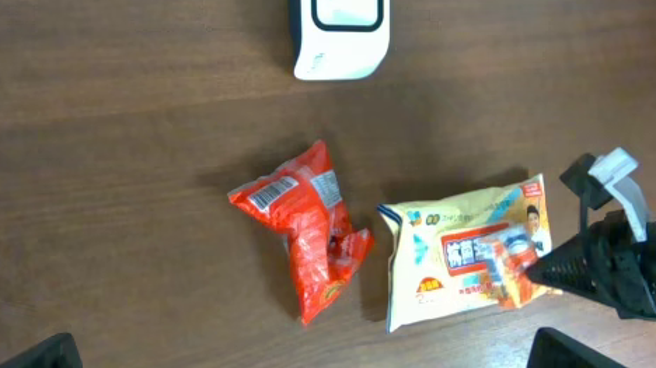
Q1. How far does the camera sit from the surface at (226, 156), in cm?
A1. about 44.6 centimetres

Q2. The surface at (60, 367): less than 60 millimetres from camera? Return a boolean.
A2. false

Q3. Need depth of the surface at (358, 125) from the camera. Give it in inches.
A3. about 19.6 inches

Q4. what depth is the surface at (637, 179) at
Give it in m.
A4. about 0.614 metres

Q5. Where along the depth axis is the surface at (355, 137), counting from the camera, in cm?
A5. about 49.4 centimetres

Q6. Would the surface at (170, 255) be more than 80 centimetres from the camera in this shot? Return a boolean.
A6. false

